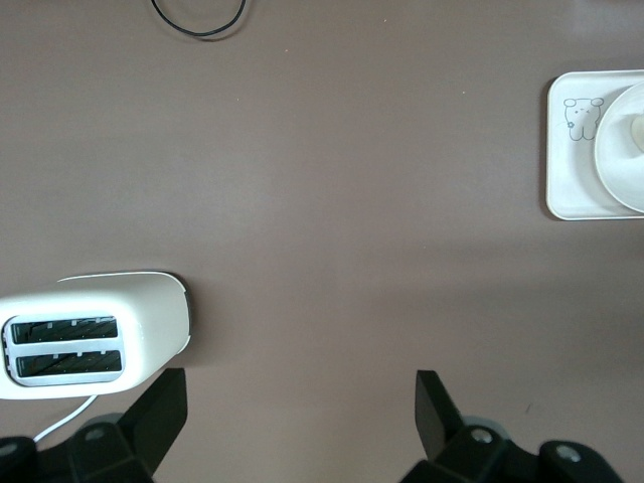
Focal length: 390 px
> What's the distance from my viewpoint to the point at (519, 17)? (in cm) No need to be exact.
58 cm
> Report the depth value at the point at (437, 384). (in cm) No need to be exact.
14 cm
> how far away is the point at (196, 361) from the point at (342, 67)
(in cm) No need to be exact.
51 cm
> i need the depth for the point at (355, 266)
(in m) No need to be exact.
0.61 m
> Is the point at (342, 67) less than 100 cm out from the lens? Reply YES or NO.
YES
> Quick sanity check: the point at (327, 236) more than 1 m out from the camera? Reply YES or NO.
NO
